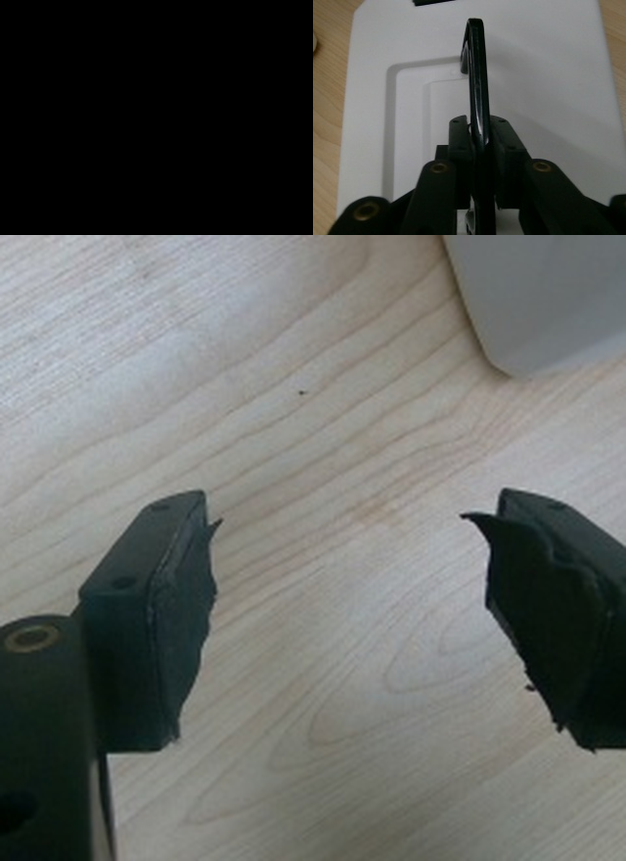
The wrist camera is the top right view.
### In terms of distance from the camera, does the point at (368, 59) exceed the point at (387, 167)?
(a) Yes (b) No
a

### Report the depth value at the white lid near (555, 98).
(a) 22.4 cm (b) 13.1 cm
b

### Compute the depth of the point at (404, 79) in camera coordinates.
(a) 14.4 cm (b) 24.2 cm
a

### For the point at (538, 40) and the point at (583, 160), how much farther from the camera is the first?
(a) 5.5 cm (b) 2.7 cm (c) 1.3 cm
b

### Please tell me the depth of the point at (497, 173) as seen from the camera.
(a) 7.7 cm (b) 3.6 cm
a

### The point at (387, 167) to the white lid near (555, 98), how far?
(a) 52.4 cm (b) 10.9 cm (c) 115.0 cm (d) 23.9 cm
b

